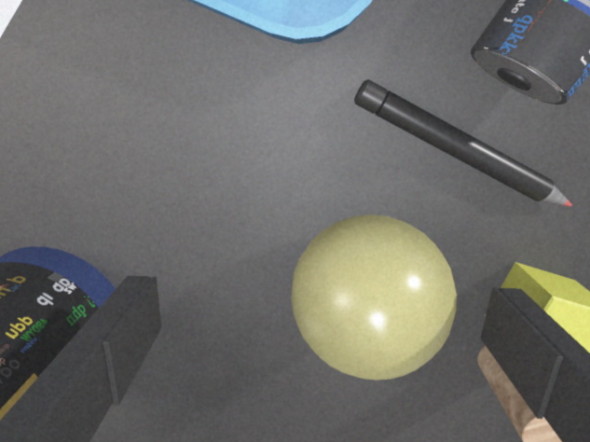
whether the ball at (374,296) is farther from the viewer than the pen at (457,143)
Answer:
no
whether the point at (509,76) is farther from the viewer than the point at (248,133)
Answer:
no
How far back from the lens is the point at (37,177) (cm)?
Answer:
15.6 cm
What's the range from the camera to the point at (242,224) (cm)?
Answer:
16.0 cm
